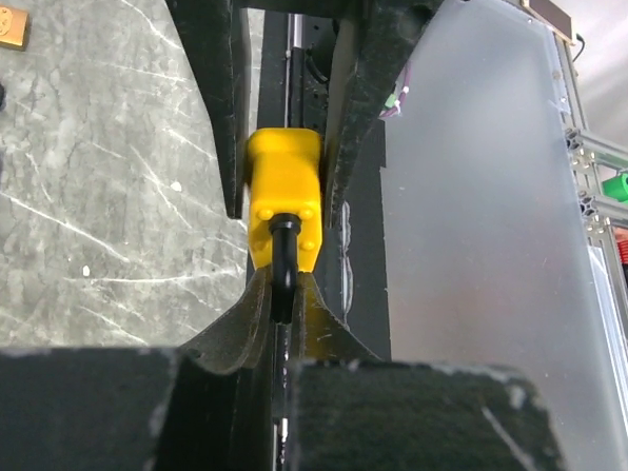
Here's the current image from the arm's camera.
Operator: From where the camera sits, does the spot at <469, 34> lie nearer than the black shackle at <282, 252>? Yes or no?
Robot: no
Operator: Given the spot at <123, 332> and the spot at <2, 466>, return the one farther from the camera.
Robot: It would be the spot at <123, 332>.
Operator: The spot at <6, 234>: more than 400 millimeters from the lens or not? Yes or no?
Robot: no
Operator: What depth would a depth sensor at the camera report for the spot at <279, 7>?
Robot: It's 147 millimeters away.
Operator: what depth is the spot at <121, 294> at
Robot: 335 millimeters, roughly.
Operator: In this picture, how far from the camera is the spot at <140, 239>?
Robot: Approximately 353 millimeters.
